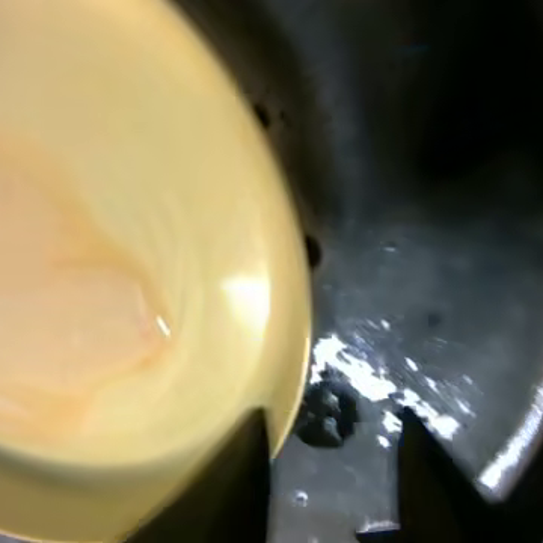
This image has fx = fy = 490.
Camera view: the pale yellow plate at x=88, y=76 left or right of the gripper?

left

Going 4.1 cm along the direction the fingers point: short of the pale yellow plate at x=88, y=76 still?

yes

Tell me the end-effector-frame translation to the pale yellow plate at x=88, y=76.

5.8 cm to the left, 6.5 cm up, 5.5 cm forward

